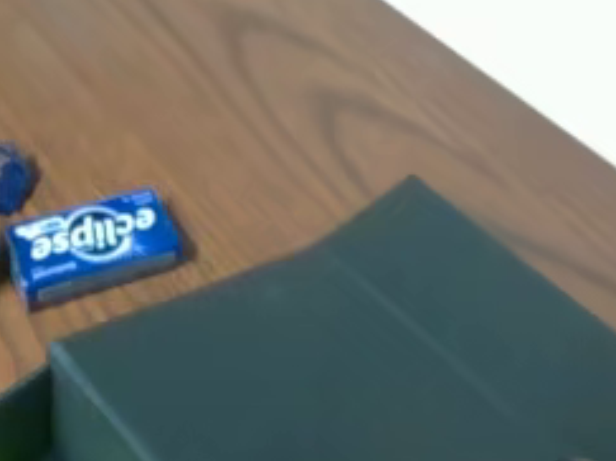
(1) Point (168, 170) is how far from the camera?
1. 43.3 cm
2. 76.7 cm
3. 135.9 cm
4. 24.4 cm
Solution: 1. 43.3 cm
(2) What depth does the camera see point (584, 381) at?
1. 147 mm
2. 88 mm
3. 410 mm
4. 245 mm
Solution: 3. 410 mm
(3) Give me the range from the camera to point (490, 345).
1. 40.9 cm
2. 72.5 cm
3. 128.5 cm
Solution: 1. 40.9 cm
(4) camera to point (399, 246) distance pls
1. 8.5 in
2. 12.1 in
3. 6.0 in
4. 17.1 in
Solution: 4. 17.1 in
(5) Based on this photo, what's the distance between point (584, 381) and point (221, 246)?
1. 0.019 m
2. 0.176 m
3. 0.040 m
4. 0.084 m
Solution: 2. 0.176 m
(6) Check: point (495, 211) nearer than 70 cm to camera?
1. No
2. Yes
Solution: 2. Yes
